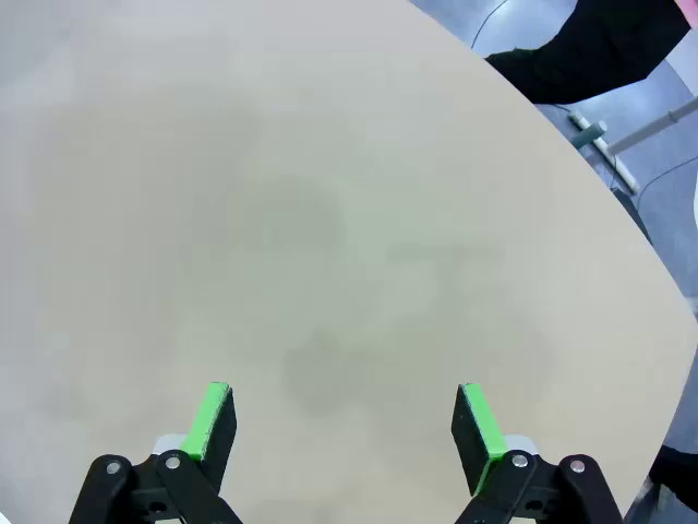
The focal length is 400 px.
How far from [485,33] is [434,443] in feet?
5.838

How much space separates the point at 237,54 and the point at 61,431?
31.6 centimetres

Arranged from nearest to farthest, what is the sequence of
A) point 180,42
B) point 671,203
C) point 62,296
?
point 62,296
point 180,42
point 671,203

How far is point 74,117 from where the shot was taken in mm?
241

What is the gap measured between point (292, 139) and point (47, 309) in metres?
0.218

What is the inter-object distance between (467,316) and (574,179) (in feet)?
0.590

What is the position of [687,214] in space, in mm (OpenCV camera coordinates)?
(1895, -322, 1622)

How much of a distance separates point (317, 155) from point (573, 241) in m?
0.234

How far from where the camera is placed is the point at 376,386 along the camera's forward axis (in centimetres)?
26.2

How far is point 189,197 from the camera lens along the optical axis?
253 millimetres

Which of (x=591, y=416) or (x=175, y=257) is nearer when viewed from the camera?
(x=175, y=257)

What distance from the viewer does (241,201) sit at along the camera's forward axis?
0.261 meters

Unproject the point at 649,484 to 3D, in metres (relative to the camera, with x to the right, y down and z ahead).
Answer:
(1.486, 1.056, 1.341)

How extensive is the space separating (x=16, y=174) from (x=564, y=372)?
0.481m

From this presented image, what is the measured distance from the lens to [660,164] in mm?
1605

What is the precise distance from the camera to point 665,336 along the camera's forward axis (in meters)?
0.335

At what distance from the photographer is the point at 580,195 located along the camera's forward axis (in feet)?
1.073

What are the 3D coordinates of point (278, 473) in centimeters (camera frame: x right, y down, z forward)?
(-4.9, 13.5, 24.0)

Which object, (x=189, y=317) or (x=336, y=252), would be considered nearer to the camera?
(x=189, y=317)

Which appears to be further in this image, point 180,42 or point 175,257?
point 180,42

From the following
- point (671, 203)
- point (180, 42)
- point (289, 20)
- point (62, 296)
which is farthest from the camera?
point (671, 203)

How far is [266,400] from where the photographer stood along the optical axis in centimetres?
24.6

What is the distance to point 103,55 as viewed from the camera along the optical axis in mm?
252
